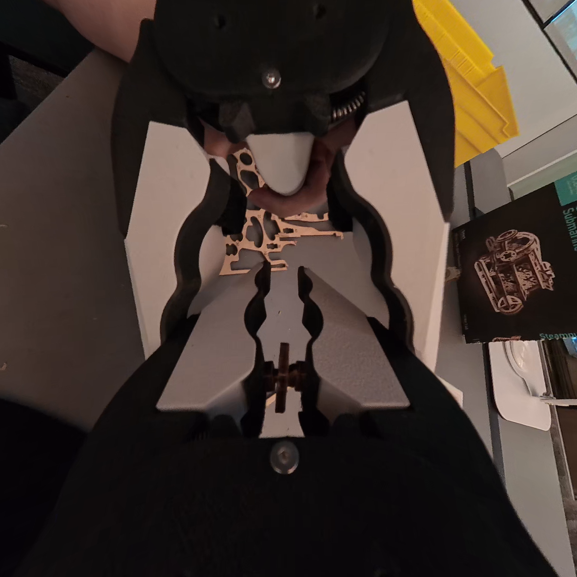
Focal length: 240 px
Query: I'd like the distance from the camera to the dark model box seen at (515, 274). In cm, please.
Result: 32.2 cm
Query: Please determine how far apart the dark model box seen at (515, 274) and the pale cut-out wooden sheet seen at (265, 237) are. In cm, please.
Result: 33.6 cm
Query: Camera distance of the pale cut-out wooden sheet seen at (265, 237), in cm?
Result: 24.1 cm
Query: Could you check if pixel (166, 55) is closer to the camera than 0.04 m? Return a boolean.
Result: False
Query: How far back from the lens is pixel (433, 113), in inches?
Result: 3.0 in
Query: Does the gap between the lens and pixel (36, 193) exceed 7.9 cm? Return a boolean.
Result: True
